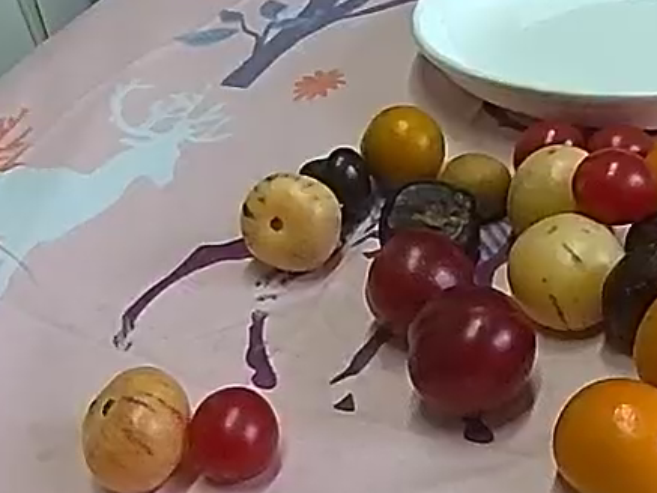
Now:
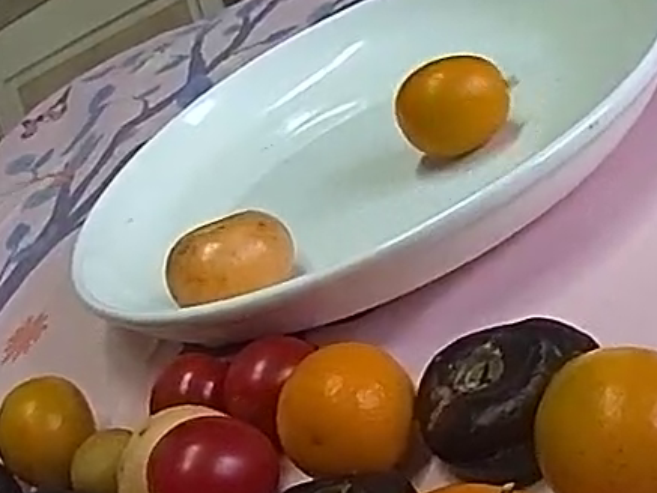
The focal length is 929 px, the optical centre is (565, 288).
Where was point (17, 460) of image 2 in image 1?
[382, 159]
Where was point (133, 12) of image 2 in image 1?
out of view
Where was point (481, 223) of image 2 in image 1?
out of view
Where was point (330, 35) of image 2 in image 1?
out of view
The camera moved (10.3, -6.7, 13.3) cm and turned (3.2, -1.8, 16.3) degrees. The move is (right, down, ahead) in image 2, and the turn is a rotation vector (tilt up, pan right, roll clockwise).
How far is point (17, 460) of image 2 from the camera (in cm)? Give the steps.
Match in image 1: (382, 159)
Lens distortion: too large to triangulate
Depth by eye ≈ 26.0 cm
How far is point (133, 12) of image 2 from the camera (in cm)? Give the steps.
Match in image 1: out of view, so can't triangulate
Depth by eye ≈ 126.0 cm
